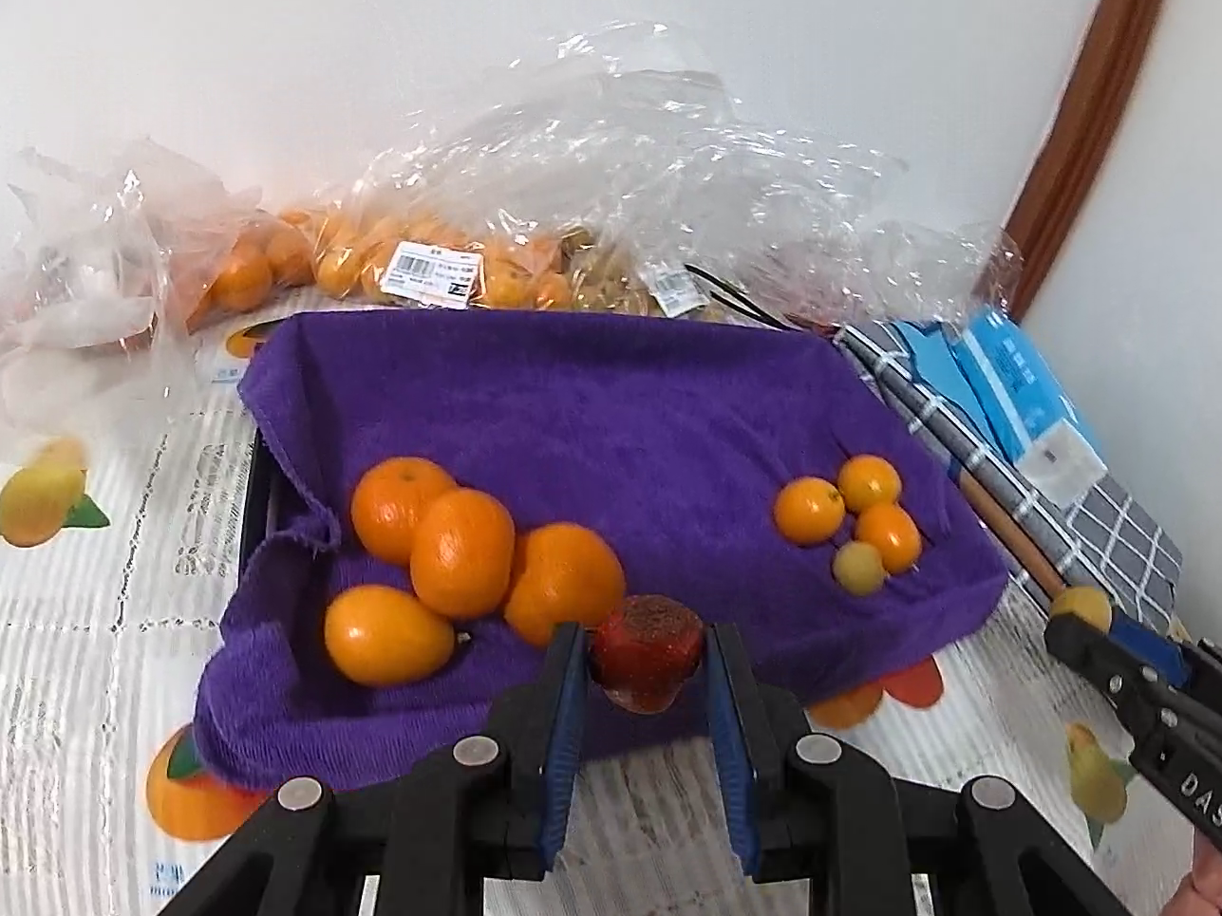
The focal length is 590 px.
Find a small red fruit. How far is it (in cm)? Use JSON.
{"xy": [645, 652], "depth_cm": 11.1}
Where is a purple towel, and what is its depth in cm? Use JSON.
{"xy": [655, 434], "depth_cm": 30.1}
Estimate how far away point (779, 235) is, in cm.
44.2
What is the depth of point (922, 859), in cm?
6.4
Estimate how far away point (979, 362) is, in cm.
42.2
